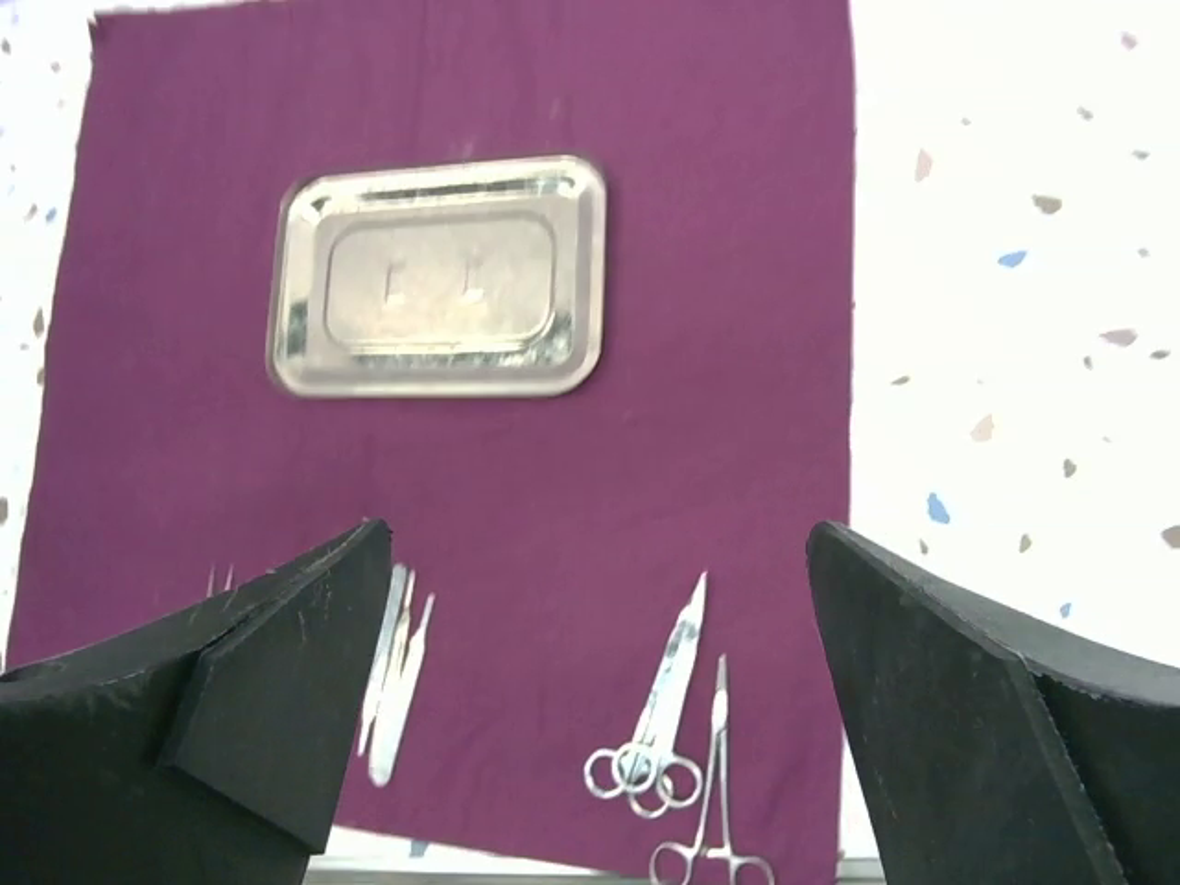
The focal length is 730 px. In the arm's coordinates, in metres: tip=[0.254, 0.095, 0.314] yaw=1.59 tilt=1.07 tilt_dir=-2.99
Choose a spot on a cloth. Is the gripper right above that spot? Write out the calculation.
Cloth: at (563, 520)
Going straight down, the gripper lands at: (722, 568)
Error right in the image ≈ -0.099 m
Error up in the image ≈ 0.031 m
Image right, in the arm's axes = (cos(yaw), sin(yaw)) = (cos(1.59), sin(1.59)) = (-0.019, 1.000)
Image up, in the arm's axes = (-sin(yaw), cos(yaw)) = (-1.000, -0.019)
Move = error right × image right + error up × image up = -0.099 × (-0.019, 1.000) + 0.031 × (-1.000, -0.019) = (-0.029, -0.100) m
New position = tip + move = (0.254, 0.095) + (-0.029, -0.100) = (0.225, -0.005) m
Distance to move = √((-0.029)² + (-0.100)²) = 0.104 m
Lined up (within 0.02 m)? 0.104 ≥ 0.02, so no
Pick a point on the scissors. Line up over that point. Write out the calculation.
Scissors: at (640, 764)
Going straight down, the gripper lands at: (722, 568)
Error right in the image ≈ -0.052 m
Error up in the image ≈ -0.116 m
Image right, in the arm's axes = (cos(yaw), sin(yaw)) = (cos(1.59), sin(1.59)) = (-0.019, 1.000)
Image up, in the arm's axes = (-sin(yaw), cos(yaw)) = (-1.000, -0.019)
Move = error right × image right + error up × image up = -0.052 × (-0.019, 1.000) + (-0.116) × (-1.000, -0.019) = (0.117, -0.050) m
New position = tip + move = (0.254, 0.095) + (0.117, -0.050) = (0.371, 0.045) m
Distance to move = √(0.117² + (-0.050)²) = 0.127 m
Lined up before the move (within 0.02 m)? 0.127 ≥ 0.02, so no
